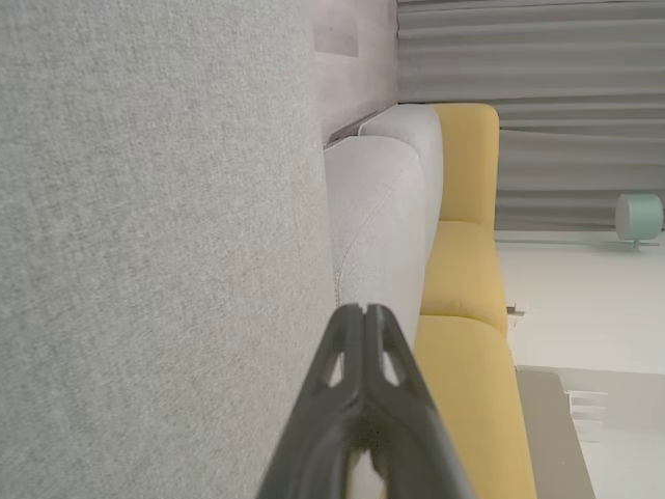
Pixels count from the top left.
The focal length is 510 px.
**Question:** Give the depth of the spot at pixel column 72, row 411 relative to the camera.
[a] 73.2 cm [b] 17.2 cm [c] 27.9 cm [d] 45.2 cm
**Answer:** [b]

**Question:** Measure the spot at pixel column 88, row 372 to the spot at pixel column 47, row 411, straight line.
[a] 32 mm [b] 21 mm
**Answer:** [b]

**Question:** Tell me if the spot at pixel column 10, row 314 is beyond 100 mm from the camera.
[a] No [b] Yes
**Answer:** [b]

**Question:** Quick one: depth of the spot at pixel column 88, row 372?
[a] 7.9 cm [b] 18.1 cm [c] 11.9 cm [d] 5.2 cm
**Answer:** [b]

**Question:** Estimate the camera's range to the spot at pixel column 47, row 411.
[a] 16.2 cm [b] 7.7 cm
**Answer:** [a]

